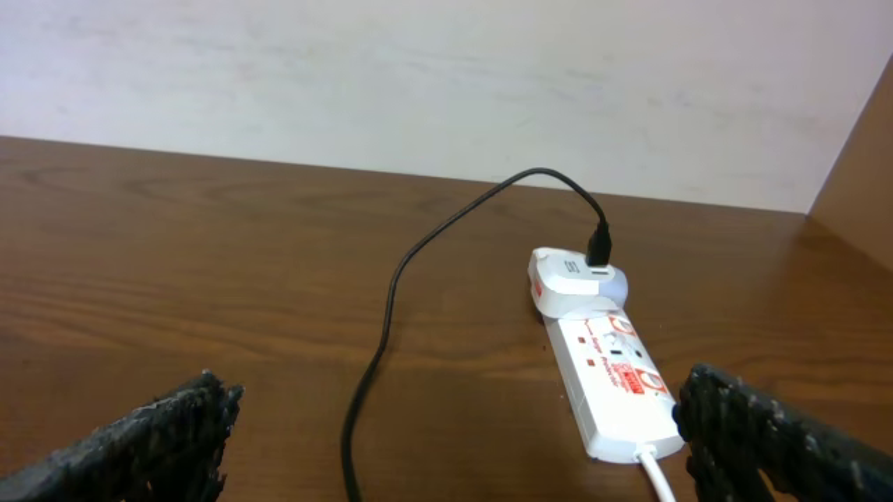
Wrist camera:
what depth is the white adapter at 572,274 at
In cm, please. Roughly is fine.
34
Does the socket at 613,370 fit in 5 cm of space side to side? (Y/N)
N.
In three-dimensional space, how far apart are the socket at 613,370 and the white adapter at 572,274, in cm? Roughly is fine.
8
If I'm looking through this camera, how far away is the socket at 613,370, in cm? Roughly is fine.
30
